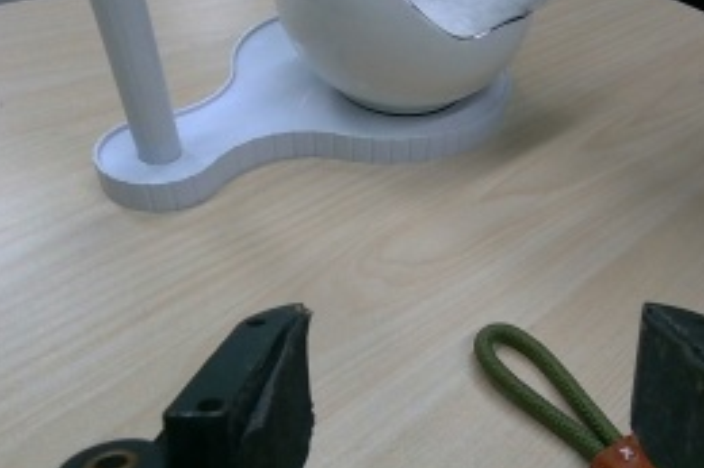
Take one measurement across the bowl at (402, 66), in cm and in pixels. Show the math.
Physical size ~ 10.9 cm
Edges: (281, 24), (498, 71)
Size in the image = sqrt((498 - 281)**2 + (71 - 24)**2) = 222 px
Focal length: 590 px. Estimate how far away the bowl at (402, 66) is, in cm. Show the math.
Depth = focal length * physical size / size in the image = 590 * 10.9 / 222 = 29.0 cm
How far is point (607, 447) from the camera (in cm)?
20.1
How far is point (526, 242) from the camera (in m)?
0.283
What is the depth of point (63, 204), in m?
0.265
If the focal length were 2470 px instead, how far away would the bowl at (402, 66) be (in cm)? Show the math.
Depth = focal length * physical size / size in the image = 2470 * 10.9 / 222 = 121.3 cm
